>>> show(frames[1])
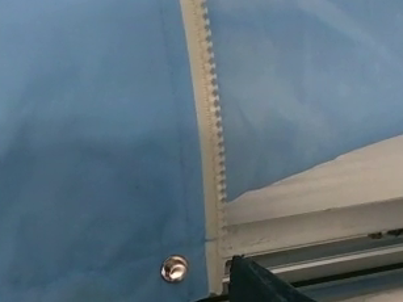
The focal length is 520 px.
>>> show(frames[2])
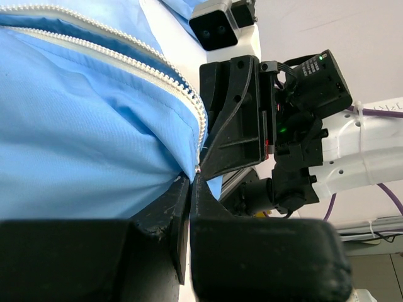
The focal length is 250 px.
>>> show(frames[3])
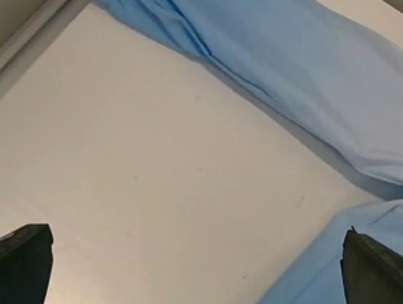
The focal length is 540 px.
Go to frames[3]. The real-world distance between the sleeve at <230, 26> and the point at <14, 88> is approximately 22.9 cm.
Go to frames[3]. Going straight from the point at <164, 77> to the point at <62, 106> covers 11.0 cm.
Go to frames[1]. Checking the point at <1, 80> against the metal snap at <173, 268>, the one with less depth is the point at <1, 80>.
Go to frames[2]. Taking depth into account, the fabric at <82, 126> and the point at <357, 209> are 76.2 cm apart.
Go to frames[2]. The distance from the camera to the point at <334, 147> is 32.7 cm.
